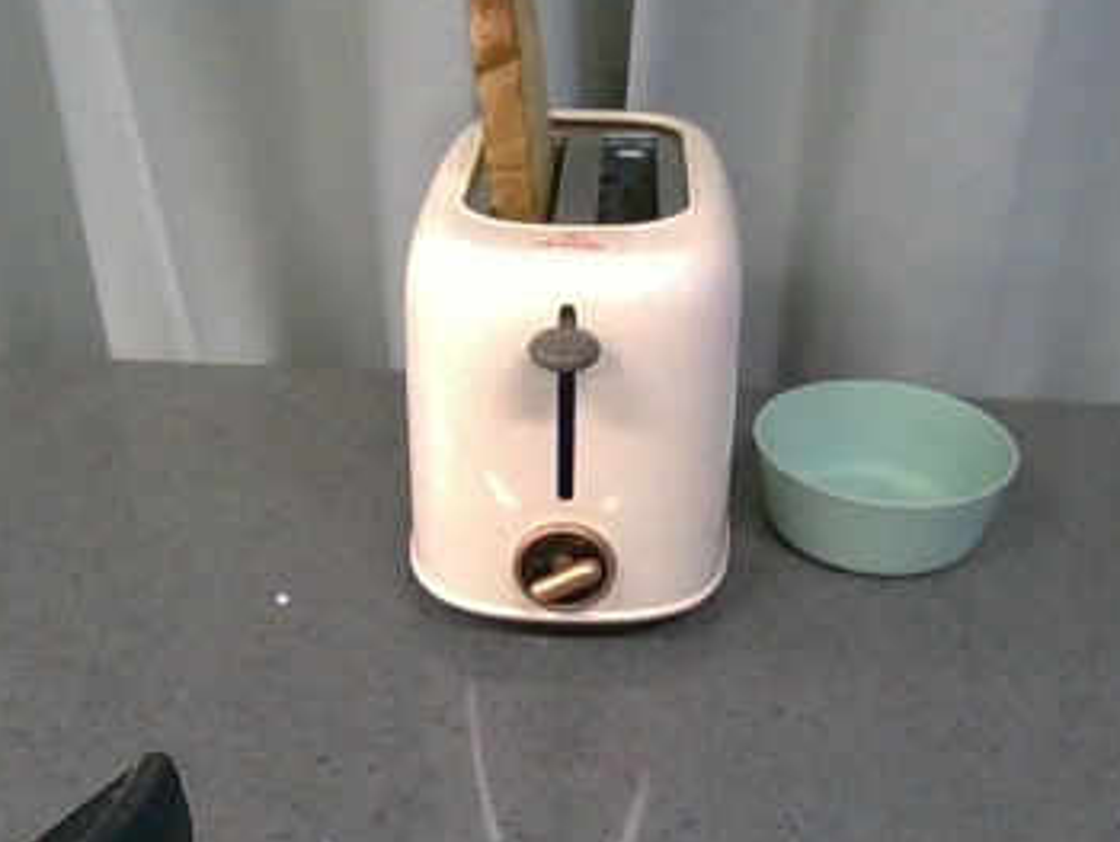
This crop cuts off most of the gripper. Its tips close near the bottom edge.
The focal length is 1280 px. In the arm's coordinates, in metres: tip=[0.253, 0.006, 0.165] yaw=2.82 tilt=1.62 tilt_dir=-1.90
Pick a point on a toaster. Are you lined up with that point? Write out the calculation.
Toaster: at (568, 379)
Where the gripper would land, going straight down: below the picture
Offset right in the picture ≈ -0.006 m
Offset up in the picture ≈ 0.349 m
Picture right, in the arm's axes = (cos(yaw), sin(yaw)) = (cos(2.82), sin(2.82)) = (-0.949, 0.316)
Picture up, in the arm's axes = (-sin(yaw), cos(yaw)) = (-0.316, -0.949)
Move = offset right × picture right + offset up × picture up = -0.006 × (-0.949, 0.316) + 0.349 × (-0.316, -0.949) = (-0.105, -0.333) m
Goal = tip + move = (0.253, 0.006) + (-0.105, -0.333) = (0.148, -0.327) m
Length of the move = √((-0.105)² + (-0.333)²) = 0.349 m
Lined up (within 0.02 m)? 0.349 ≥ 0.02, so no
